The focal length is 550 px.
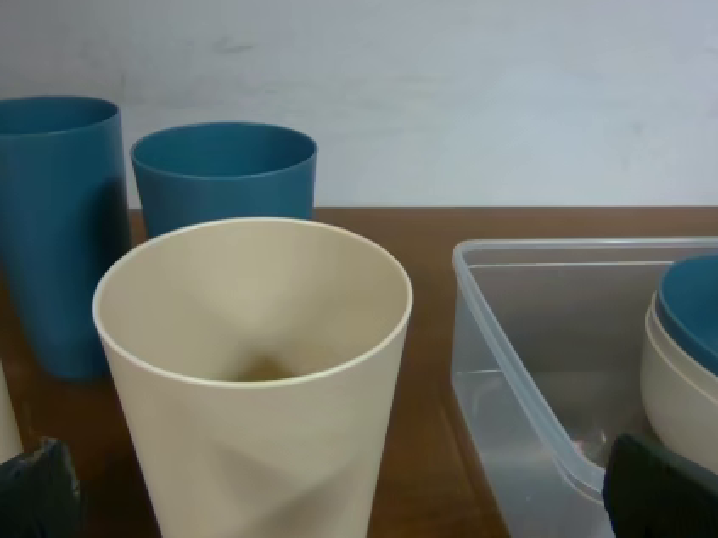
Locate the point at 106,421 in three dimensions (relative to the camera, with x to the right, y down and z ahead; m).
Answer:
(-0.157, 0.094, 0.336)

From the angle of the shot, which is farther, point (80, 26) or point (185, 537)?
point (80, 26)

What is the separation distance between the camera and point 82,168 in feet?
0.969

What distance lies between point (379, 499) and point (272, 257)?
167mm

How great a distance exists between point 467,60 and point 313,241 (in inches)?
18.42

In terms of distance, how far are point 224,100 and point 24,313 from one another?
0.320m

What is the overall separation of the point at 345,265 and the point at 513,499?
0.168 m

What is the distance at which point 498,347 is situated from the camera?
0.267 m

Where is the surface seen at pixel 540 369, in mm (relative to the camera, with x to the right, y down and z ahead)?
(127, 70, 388)

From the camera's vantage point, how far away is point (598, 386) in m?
0.383

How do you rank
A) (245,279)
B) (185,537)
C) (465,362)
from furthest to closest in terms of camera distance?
(465,362) > (245,279) > (185,537)

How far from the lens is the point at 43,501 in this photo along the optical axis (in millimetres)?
83

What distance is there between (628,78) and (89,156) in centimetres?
58.0

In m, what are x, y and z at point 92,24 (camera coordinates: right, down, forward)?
(-0.259, -0.237, 0.527)

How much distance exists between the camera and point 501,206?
68.1cm

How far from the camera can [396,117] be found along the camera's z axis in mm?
611

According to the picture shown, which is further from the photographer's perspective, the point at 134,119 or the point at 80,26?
the point at 134,119

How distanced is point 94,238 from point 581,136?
21.61 inches

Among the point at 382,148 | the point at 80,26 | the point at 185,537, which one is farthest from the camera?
the point at 382,148

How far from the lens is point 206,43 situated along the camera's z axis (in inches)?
21.63

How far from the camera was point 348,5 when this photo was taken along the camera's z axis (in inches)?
21.69

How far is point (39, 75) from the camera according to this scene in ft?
1.776

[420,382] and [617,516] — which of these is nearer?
[617,516]
